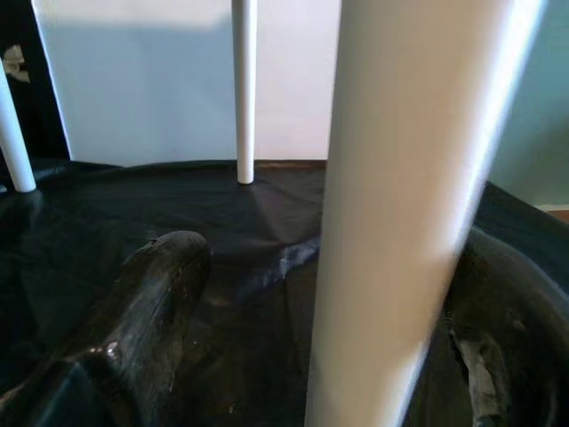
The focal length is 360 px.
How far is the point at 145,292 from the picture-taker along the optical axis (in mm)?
65

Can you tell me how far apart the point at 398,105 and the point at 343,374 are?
0.06m

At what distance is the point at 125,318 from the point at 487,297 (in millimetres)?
66

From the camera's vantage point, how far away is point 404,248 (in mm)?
68

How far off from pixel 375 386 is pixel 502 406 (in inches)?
1.01

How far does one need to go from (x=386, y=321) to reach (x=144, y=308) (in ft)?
0.16

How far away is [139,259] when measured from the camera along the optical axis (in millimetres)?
73

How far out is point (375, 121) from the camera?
6.3 cm

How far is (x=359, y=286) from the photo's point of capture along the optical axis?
74 mm

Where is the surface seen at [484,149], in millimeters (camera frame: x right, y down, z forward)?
(35, -10, 64)

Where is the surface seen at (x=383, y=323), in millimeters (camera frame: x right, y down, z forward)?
(20, 24, 75)

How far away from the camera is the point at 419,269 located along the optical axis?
70 millimetres

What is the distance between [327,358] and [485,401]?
0.03m

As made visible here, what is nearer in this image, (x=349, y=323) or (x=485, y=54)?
(x=485, y=54)

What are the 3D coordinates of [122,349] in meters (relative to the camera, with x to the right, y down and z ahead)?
(-0.026, 0.023, 0.057)

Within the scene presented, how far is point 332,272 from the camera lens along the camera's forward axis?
7.8 centimetres

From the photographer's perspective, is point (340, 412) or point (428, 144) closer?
point (428, 144)

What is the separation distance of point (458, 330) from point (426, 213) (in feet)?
0.10

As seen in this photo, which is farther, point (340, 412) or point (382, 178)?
point (340, 412)

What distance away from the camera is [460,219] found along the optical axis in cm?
6.8

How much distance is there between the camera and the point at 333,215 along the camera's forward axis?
0.247 ft
